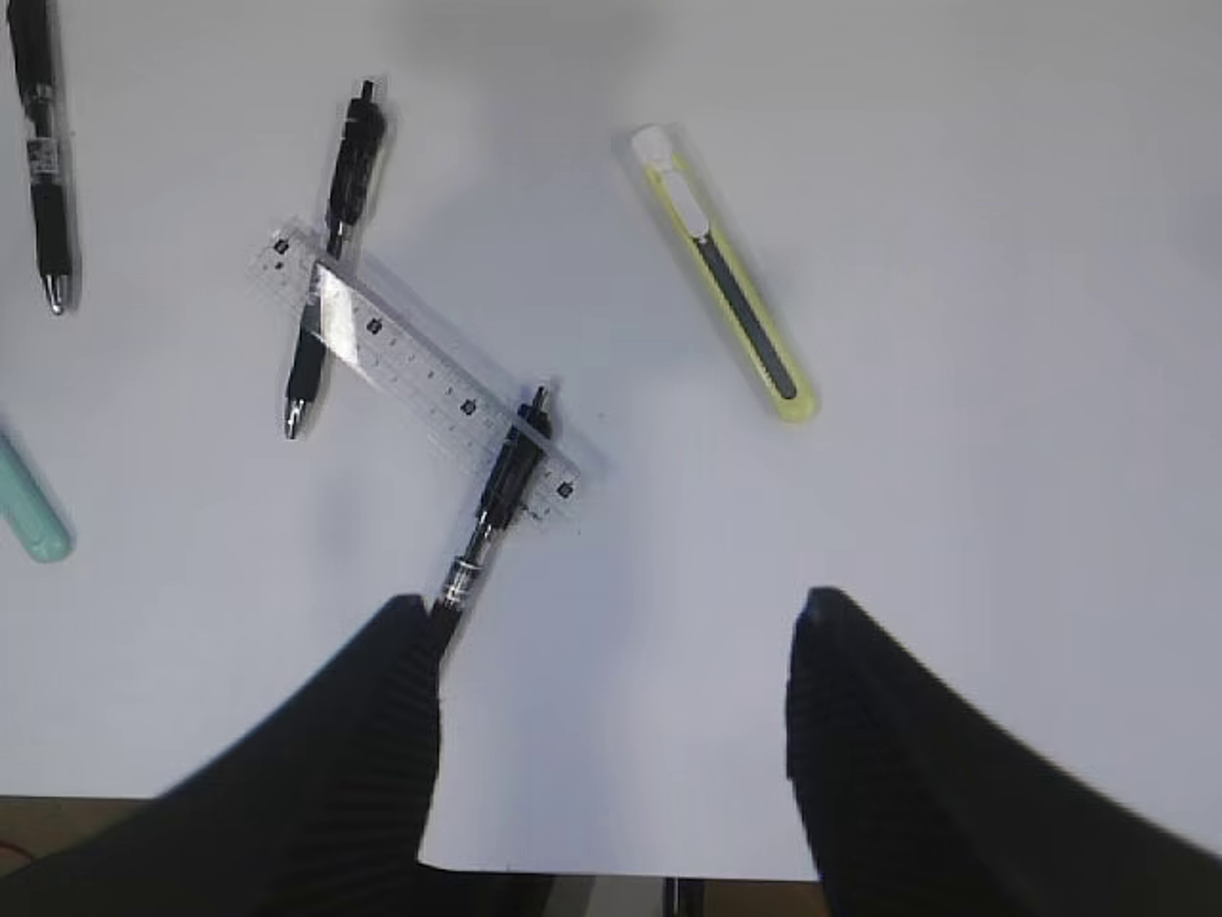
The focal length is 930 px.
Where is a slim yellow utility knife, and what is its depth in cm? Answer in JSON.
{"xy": [669, 172], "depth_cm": 36.0}
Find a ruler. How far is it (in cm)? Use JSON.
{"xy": [375, 335], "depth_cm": 37.0}
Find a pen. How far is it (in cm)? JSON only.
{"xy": [363, 125], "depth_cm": 37.5}
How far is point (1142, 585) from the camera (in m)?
0.347
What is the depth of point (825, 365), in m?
0.362
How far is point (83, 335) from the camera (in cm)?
39.4
